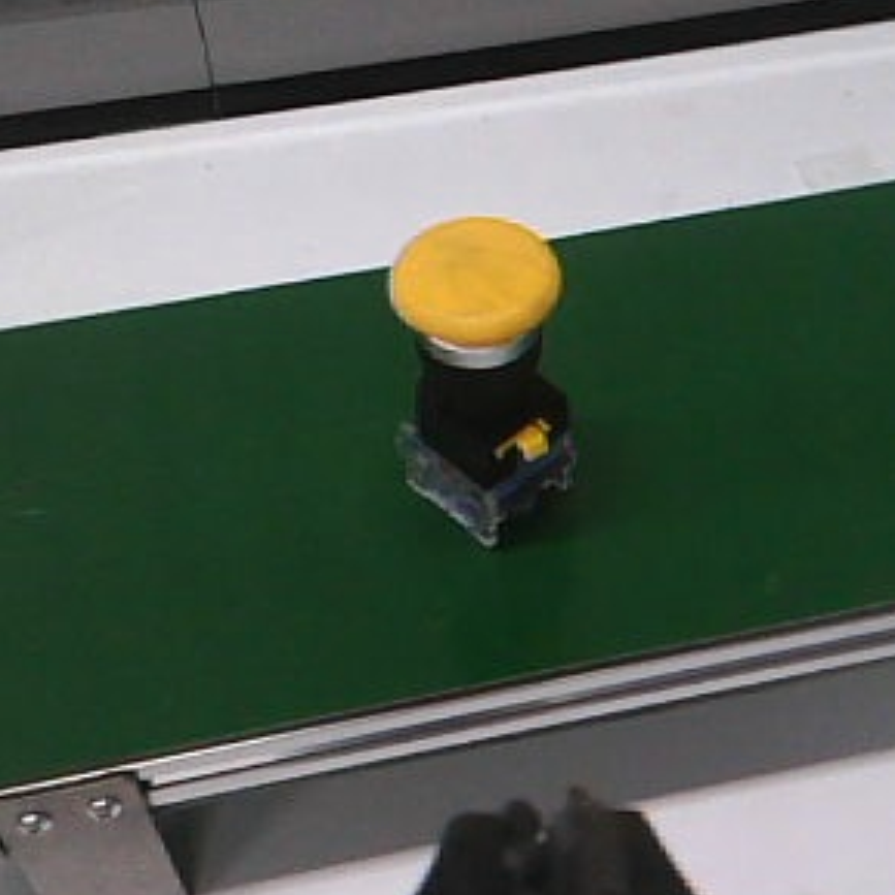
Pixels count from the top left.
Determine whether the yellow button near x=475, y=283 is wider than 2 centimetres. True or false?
True.
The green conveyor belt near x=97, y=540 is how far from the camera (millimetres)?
387 millimetres.
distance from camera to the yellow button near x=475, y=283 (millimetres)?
338 millimetres.
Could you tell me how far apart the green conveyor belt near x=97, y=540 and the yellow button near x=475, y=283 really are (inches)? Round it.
5 inches.
